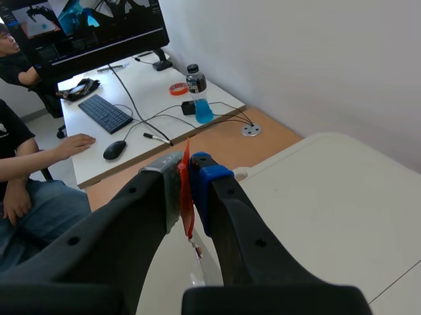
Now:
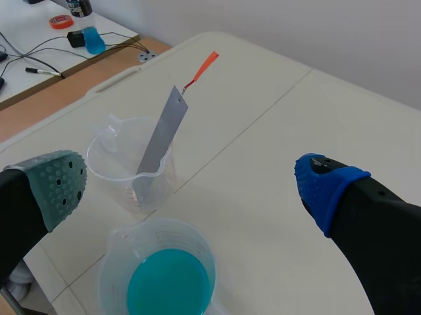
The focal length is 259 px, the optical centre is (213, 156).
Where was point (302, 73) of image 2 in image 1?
out of view
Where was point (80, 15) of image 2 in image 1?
[195, 92]
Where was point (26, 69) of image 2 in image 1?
[144, 134]
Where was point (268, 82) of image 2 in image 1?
[406, 219]
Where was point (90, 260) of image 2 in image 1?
out of view
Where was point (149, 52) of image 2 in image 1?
[253, 126]
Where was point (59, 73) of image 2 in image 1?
[169, 140]
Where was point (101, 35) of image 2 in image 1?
[210, 104]
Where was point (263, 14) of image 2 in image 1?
[396, 110]
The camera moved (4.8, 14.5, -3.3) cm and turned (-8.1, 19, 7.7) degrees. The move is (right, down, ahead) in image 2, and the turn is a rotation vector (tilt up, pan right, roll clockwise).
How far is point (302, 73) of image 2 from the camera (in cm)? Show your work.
In image 1: out of view, so can't triangulate
Depth ~ 49.7 cm
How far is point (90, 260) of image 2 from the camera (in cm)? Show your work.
In image 1: out of view, so can't triangulate
Depth ~ 29.2 cm
